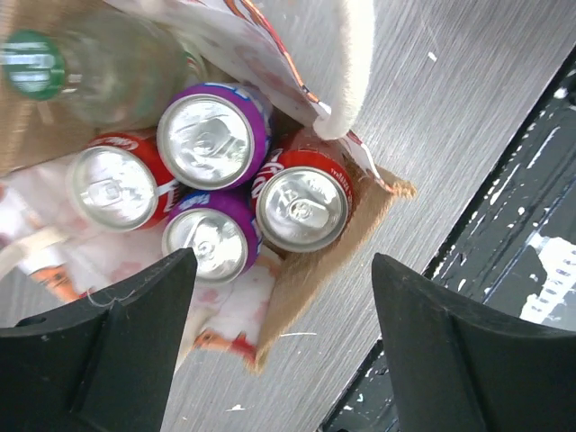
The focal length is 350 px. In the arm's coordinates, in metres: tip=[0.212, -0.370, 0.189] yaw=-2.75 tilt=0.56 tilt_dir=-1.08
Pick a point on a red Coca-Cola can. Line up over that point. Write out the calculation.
Red Coca-Cola can: pixel (302, 193)
Spot straight below the gripper: (290, 213)
Error right in the picture ≈ 0.007 m
Error up in the picture ≈ 0.012 m
Picture right, in the arm's axes = (cos(yaw), sin(yaw)) = (cos(-2.75), sin(-2.75)) = (-0.924, -0.382)
Picture up, in the arm's axes = (-sin(yaw), cos(yaw)) = (0.382, -0.924)
Move = error right × picture right + error up × picture up = 0.007 × (-0.924, -0.382) + 0.012 × (0.382, -0.924) = (-0.002, -0.014) m
Target = tip + move = (0.212, -0.370) + (-0.002, -0.014) = (0.210, -0.384) m
Distance to move = √((-0.002)² + (-0.014)²) = 0.014 m
Lined up before moving (within 0.02 m)? 0.014 < 0.02, so yes
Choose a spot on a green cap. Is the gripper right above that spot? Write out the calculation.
Green cap: pixel (32, 62)
Spot straight below the gripper: (290, 213)
Error right in the picture ≈ -0.103 m
Error up in the picture ≈ 0.077 m
Picture right, in the arm's axes = (cos(yaw), sin(yaw)) = (cos(-2.75), sin(-2.75)) = (-0.924, -0.382)
Picture up, in the arm's axes = (-sin(yaw), cos(yaw)) = (0.382, -0.924)
Move = error right × picture right + error up × picture up = -0.103 × (-0.924, -0.382) + 0.077 × (0.382, -0.924) = (0.125, -0.032) m
Target = tip + move = (0.212, -0.370) + (0.125, -0.032) = (0.337, -0.402) m
Distance to move = √(0.125² + (-0.032)²) = 0.129 m
Lined up (within 0.02 m)? 0.129 ≥ 0.02, so no
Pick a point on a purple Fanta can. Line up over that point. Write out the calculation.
Purple Fanta can: pixel (212, 135)
Spot straight below the gripper: (290, 213)
Error right in the picture ≈ -0.045 m
Error up in the picture ≈ 0.043 m
Picture right, in the arm's axes = (cos(yaw), sin(yaw)) = (cos(-2.75), sin(-2.75)) = (-0.924, -0.382)
Picture up, in the arm's axes = (-sin(yaw), cos(yaw)) = (0.382, -0.924)
Move = error right × picture right + error up × picture up = -0.045 × (-0.924, -0.382) + 0.043 × (0.382, -0.924) = (0.058, -0.023) m
Target = tip + move = (0.212, -0.370) + (0.058, -0.023) = (0.270, -0.393) m
Distance to move = √(0.058² + (-0.023)²) = 0.062 m
Lined up before moving (within 0.02 m)? 0.062 ≥ 0.02, so no
